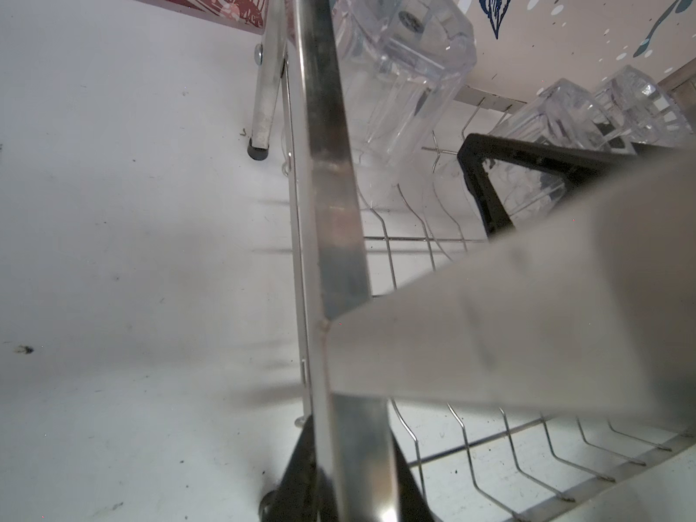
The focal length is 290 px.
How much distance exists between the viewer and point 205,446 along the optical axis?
0.549ft

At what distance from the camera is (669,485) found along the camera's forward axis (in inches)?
11.92

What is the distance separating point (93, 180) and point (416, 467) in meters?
0.281

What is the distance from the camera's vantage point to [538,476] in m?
0.246

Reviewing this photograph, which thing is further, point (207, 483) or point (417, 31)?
point (207, 483)

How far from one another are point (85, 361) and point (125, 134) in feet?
0.463

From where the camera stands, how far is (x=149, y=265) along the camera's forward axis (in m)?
0.183

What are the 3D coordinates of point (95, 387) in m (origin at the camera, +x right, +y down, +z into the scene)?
(-0.135, 0.063, 0.156)

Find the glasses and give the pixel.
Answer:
(402,76)

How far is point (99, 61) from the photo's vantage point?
0.209 m

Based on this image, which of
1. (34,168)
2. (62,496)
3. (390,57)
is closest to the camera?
(390,57)

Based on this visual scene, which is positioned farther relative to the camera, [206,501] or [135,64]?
[135,64]

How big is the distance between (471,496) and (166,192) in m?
0.297

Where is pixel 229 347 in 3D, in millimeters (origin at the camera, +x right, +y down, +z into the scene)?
(-76, 51, 186)

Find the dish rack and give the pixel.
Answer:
(330, 181)

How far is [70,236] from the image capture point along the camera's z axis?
0.171m

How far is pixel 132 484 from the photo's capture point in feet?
0.495

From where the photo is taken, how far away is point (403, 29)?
122 millimetres

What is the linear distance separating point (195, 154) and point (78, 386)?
0.152 metres
